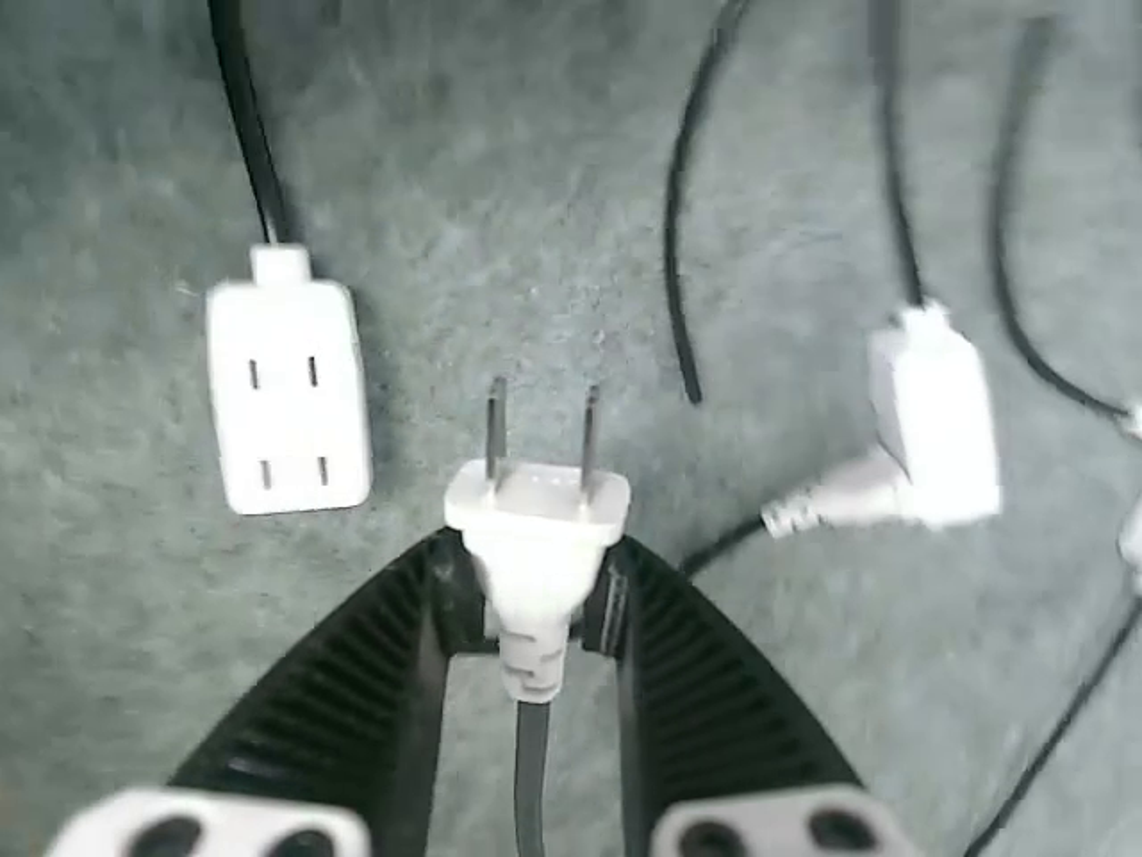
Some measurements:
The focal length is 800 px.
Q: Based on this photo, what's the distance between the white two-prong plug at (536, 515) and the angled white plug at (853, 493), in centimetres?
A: Approximately 12.2 centimeters
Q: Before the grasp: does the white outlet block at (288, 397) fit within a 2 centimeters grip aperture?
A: No
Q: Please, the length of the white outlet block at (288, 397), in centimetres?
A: Approximately 5.6 centimeters
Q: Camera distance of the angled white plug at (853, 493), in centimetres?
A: Approximately 21.8 centimeters
